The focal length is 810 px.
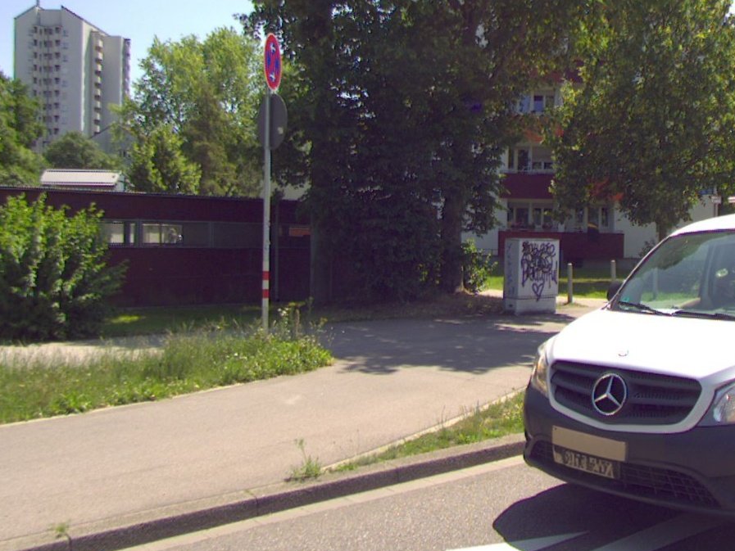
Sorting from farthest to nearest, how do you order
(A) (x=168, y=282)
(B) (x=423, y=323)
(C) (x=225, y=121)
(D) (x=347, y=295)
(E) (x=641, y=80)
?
(C) (x=225, y=121)
(E) (x=641, y=80)
(D) (x=347, y=295)
(A) (x=168, y=282)
(B) (x=423, y=323)

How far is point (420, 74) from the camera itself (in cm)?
1420

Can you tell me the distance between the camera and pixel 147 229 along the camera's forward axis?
1644 cm

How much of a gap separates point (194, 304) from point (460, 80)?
22.8 ft

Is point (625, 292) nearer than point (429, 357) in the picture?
Yes

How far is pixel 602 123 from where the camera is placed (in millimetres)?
27699

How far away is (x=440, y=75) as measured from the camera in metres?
15.3

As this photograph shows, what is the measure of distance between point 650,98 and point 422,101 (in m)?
15.2

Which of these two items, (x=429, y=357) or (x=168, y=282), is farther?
(x=168, y=282)

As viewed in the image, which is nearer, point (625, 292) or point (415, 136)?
point (625, 292)

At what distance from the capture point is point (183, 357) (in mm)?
8339

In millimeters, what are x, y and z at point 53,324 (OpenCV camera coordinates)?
(-4013, 596, 10801)

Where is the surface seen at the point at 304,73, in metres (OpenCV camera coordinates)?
(-1.18, -3.69, 15.37)

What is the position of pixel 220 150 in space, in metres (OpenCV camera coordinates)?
(-9.94, -8.20, 55.78)

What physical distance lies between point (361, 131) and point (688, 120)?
13.2 metres

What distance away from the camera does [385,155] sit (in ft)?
47.4

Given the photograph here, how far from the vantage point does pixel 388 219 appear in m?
14.8

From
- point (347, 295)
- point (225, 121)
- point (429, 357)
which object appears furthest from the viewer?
point (225, 121)

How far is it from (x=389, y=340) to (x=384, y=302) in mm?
4775

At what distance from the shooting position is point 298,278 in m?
18.5

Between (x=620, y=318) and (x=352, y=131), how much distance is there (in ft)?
37.3

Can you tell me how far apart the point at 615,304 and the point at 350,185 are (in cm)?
970

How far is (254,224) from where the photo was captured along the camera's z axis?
17976 mm
